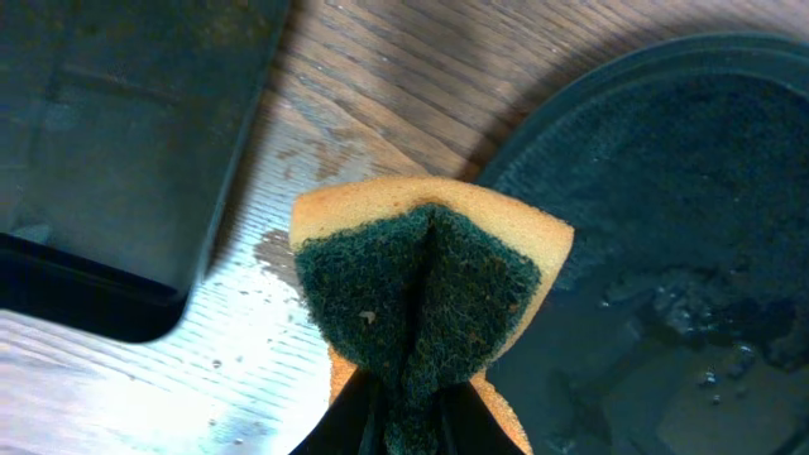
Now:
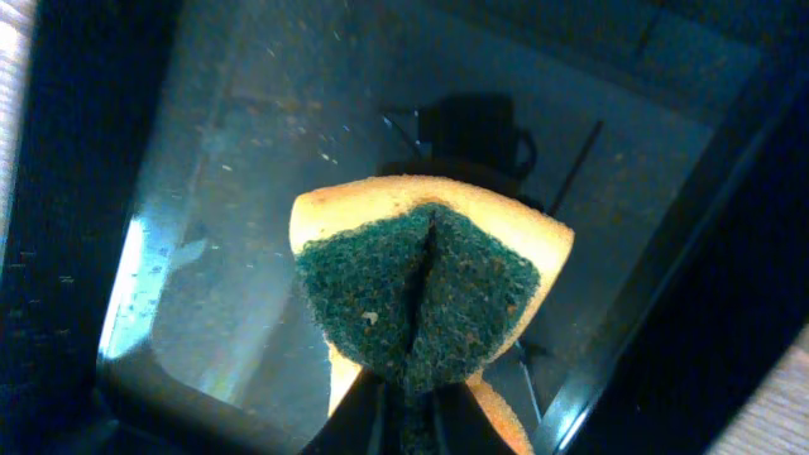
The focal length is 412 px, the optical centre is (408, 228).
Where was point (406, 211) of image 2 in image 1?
moved
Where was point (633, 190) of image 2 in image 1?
[238, 23]
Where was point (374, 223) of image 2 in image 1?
moved
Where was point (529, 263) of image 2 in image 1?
moved
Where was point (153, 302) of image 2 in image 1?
out of view
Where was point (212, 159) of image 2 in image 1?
out of view
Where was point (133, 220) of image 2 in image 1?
out of view
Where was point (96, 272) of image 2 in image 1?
out of view
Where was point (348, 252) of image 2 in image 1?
moved
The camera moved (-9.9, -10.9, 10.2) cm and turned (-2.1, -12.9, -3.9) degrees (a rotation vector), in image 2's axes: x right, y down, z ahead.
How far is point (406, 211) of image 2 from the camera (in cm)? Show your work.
Same point in image 1: it moved, so can't triangulate
Depth ≈ 7.8 cm
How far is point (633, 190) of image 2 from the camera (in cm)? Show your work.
Same point in image 1: (238, 23)
Lens distortion: small
Without the rotation = (238, 23) rotated by (2.1, 12.9, 3.9) degrees = (351, 9)
Shift in x = 351 − 633 = -282 px
Pixels from centre = 351 − 408 = -57 px
Depth = (focal length × move right − pixels from centre × move ahead) ÷ shift = (412 × (-9.9) − (-57) × 10.2) ÷ (-282) = (-4078.8 − (-581.4)) ÷ (-282) = -3497.4 ÷ (-282) = 12.4 cm
